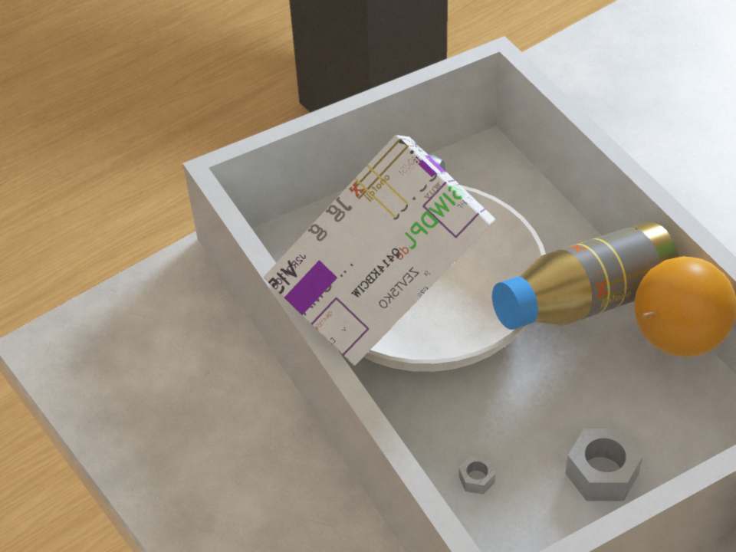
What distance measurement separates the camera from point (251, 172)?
896 millimetres

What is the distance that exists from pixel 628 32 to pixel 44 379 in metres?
0.552

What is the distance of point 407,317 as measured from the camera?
2.845ft

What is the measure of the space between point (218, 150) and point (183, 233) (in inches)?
47.28

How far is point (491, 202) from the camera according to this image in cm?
88.6

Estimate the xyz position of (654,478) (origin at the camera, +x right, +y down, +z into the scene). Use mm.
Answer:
(173, 122, 782)

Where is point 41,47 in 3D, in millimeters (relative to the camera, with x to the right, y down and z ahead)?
(-605, -423, 2400)

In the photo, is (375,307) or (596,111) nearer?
(375,307)

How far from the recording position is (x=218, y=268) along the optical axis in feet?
2.983

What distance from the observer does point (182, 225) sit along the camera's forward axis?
2.080 metres

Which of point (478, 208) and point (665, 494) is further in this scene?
point (478, 208)

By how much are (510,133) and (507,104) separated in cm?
2.6

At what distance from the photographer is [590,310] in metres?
0.794

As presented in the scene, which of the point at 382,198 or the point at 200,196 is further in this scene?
the point at 200,196

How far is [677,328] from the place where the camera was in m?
0.763

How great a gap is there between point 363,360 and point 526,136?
0.228 metres

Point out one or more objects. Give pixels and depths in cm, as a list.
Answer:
- nut [609, 449]: 78.5 cm
- box [379, 248]: 74.6 cm

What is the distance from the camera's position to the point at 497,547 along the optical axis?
754 millimetres
